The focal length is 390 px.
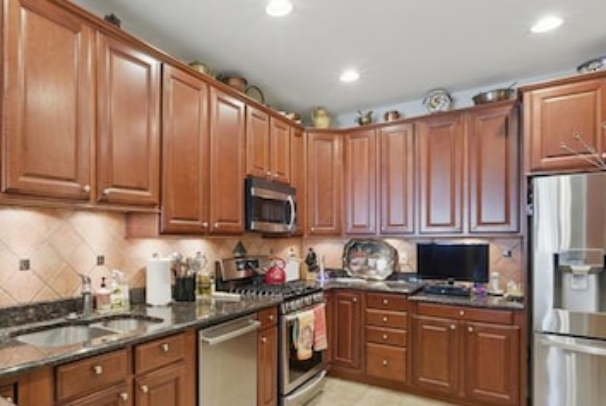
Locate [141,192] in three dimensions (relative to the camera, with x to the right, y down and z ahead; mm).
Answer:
(-957, -57, 2152)

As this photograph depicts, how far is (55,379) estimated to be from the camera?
1295 mm

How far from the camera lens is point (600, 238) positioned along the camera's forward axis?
9.89 ft

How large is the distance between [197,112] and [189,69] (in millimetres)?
272

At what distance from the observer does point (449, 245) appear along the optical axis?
13.2ft

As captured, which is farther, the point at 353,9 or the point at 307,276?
the point at 307,276

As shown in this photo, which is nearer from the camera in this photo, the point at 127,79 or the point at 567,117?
the point at 127,79

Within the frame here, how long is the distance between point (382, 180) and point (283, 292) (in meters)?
1.63

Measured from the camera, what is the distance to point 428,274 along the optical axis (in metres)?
4.07

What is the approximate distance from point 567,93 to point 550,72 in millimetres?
675

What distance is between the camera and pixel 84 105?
6.06ft

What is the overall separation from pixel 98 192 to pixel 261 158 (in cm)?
163

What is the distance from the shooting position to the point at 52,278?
1.89 m

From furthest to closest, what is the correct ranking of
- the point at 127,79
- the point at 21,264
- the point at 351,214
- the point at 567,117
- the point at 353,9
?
1. the point at 351,214
2. the point at 567,117
3. the point at 353,9
4. the point at 127,79
5. the point at 21,264

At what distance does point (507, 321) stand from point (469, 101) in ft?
6.59

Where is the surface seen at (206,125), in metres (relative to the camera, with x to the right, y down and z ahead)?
(-0.71, -0.53, 2.72)

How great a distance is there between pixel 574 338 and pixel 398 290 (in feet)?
3.83

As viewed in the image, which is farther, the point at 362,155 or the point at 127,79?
the point at 362,155

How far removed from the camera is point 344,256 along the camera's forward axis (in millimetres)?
4478

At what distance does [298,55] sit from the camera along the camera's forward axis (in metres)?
3.17

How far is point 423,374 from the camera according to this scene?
135 inches

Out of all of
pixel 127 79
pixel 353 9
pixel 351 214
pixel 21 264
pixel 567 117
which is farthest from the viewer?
pixel 351 214

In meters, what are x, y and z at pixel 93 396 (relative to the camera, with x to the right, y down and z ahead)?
(-0.89, 0.82, 1.43)
